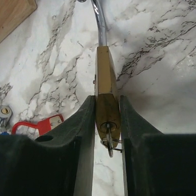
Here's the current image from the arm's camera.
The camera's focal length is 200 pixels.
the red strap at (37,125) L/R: left
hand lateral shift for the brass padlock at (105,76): left: 0.002m
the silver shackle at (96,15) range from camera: 0.189m
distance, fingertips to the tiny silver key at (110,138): 0.027m
